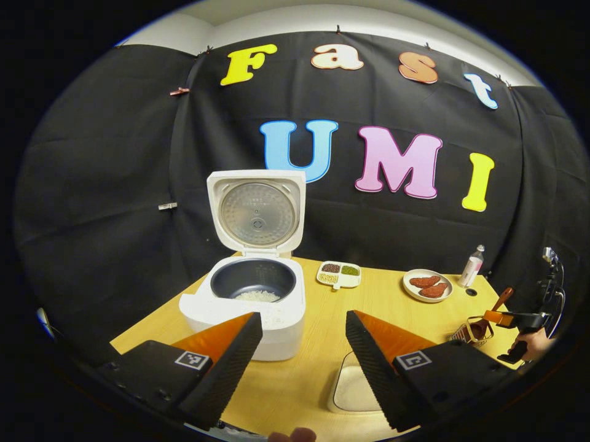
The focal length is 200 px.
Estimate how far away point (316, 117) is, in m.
0.674
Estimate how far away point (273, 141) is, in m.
0.742
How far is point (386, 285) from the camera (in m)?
0.621
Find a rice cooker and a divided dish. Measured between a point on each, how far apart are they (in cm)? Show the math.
Rice cooker: at (251, 307), depth ≈ 29.6 cm
Divided dish: at (338, 274), depth ≈ 68.9 cm
Offset across the image ≈ 22.9 cm
Depth offset = 68.9 - 29.6 = 39.3 cm
Straight-line distance = √(offset across the image² + depth offset²) = √(22.9² + 39.3²) = 45.5 cm
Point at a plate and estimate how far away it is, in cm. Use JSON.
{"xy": [428, 286], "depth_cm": 56.8}
